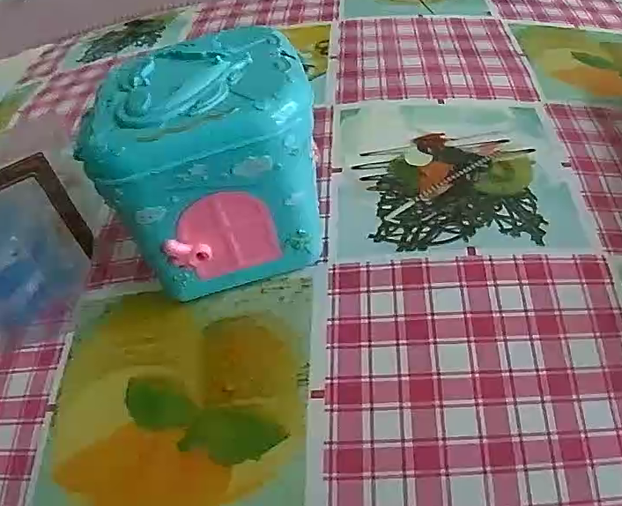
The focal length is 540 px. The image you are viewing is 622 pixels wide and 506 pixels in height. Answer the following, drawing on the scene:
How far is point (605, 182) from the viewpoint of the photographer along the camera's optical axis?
0.717 feet

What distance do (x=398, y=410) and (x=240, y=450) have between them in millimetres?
50

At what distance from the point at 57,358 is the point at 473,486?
157 mm

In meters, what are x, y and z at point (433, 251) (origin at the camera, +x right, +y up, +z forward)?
(0.046, 0.001, 0.199)

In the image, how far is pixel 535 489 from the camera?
5.20 inches

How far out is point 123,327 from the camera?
196 millimetres

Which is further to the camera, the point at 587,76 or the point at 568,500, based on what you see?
the point at 587,76

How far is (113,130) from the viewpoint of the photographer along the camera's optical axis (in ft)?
0.532

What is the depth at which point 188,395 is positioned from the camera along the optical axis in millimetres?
170

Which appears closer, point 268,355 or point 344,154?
point 268,355

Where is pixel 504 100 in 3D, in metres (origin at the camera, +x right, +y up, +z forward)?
(0.099, 0.085, 0.268)

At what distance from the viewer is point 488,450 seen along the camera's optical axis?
0.470 feet

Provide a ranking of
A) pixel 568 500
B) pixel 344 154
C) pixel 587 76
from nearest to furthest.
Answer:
pixel 568 500
pixel 344 154
pixel 587 76

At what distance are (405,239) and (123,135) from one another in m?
0.109

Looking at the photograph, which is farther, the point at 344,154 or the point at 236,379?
the point at 344,154

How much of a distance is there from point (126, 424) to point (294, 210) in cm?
9.1

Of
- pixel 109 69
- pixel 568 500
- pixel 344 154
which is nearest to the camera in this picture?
pixel 568 500

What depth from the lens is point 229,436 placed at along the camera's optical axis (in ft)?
0.518

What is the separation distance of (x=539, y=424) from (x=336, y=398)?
0.064m

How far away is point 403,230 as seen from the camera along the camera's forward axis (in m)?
0.209

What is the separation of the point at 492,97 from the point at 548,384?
0.173m

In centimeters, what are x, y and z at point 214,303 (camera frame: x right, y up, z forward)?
(-3.5, -1.8, 19.6)

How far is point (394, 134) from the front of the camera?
0.833 feet
